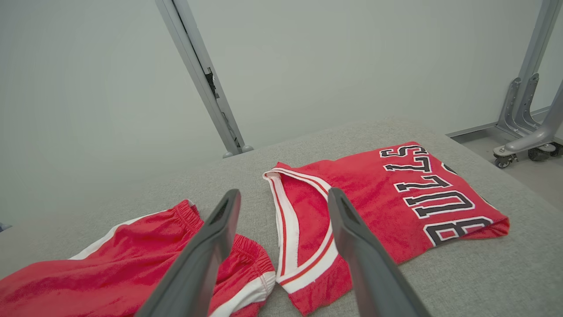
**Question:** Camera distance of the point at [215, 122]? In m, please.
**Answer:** 0.681

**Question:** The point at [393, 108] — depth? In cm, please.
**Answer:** 71.6

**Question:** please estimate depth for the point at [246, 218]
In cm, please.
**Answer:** 27.9

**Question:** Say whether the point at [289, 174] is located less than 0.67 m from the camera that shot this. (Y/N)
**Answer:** Y

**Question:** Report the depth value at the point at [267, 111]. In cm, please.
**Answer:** 68.2

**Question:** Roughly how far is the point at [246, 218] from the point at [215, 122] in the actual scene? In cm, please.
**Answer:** 48.8

